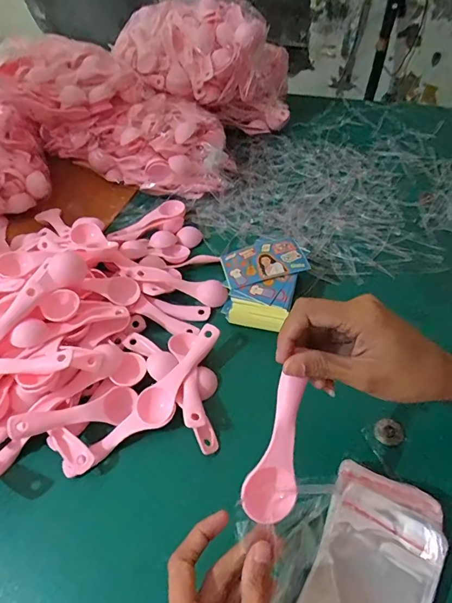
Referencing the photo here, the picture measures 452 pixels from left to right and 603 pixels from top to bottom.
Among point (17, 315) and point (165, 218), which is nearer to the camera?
point (17, 315)

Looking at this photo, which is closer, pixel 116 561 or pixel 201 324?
pixel 116 561

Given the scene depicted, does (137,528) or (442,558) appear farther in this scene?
(137,528)

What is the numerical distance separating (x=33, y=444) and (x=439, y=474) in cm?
36.4

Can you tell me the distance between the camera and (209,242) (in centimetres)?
53.2

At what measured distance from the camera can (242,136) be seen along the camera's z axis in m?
0.65

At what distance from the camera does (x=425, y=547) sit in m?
0.28

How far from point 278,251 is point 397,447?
232 millimetres

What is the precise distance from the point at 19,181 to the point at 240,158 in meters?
0.33

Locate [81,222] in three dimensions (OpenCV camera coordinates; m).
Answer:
(-0.184, -0.100, 0.502)

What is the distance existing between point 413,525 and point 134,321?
321mm

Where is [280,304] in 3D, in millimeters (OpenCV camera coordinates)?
(56, 3, 409)

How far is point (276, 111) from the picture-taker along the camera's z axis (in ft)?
2.11

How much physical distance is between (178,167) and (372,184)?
0.28m

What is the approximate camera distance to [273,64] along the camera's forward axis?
0.62 m

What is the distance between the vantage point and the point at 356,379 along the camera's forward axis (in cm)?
25.0

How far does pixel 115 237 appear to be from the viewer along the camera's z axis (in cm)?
52.2

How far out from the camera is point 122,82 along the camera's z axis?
57.5 cm

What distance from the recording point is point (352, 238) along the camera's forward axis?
0.50m

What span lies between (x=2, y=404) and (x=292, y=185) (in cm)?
45.9

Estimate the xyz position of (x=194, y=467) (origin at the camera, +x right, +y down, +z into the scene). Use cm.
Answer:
(-2.9, 15.2, 36.2)

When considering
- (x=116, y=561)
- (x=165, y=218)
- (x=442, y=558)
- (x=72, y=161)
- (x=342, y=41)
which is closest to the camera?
(x=442, y=558)

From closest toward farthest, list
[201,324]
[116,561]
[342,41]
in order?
1. [116,561]
2. [201,324]
3. [342,41]
